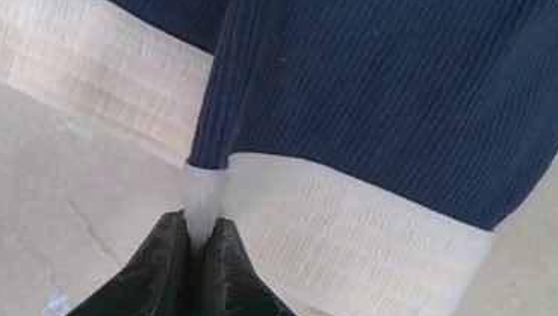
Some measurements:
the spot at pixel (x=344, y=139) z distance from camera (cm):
17.4
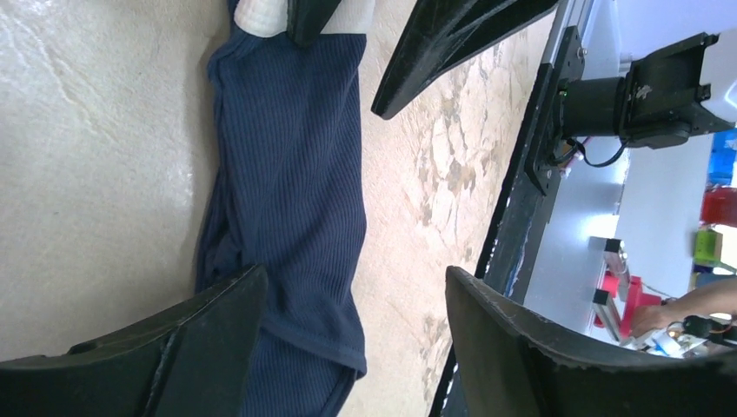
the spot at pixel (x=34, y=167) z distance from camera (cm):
10.9
